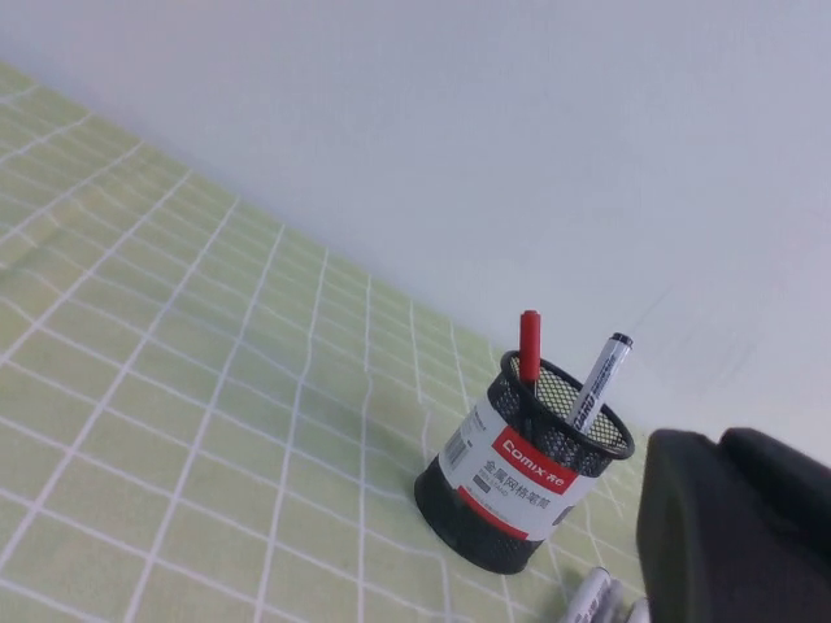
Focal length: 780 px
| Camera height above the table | 22.8 cm |
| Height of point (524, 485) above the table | 5.6 cm |
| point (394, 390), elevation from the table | 0.0 cm |
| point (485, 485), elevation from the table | 4.1 cm |
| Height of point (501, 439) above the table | 6.8 cm |
